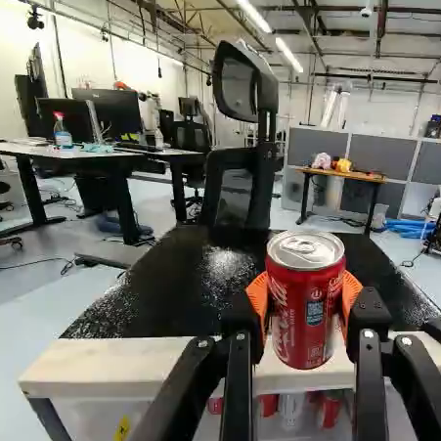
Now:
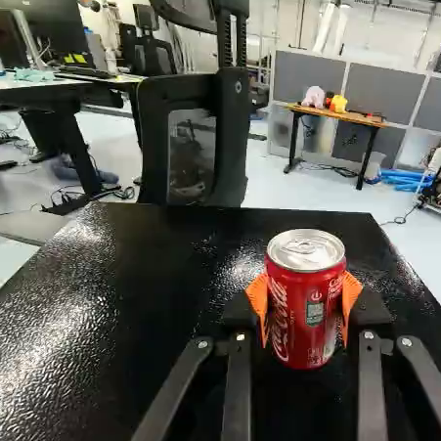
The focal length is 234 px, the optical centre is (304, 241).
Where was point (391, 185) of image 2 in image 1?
[397, 233]
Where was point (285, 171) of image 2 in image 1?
[297, 223]
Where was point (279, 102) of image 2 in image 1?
[292, 166]
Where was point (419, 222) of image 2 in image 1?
[427, 265]
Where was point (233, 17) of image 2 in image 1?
[268, 112]
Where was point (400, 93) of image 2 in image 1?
[397, 155]
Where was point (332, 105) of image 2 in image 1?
[338, 166]
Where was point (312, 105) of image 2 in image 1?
[320, 167]
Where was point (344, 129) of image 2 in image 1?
[350, 186]
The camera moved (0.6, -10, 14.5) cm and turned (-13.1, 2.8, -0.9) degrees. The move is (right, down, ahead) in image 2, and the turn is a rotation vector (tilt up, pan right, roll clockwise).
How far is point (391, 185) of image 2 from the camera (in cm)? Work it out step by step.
In image 1: (397, 233)
Lens distortion: small
Corrected for the turn = (397, 233) rotated by (13.1, -2.8, 0.9) degrees = (387, 180)
Parallax in y = 180 - 185 = -5 px, too small to triangulate
Depth ≈ 299.8 cm
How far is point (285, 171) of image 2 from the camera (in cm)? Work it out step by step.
In image 1: (297, 223)
Lens distortion: small
Corrected for the turn = (297, 223) rotated by (13.1, -2.8, 0.9) degrees = (286, 167)
Parallax in y = 167 - 171 = -4 px, too small to triangulate
Depth ≈ 283.2 cm
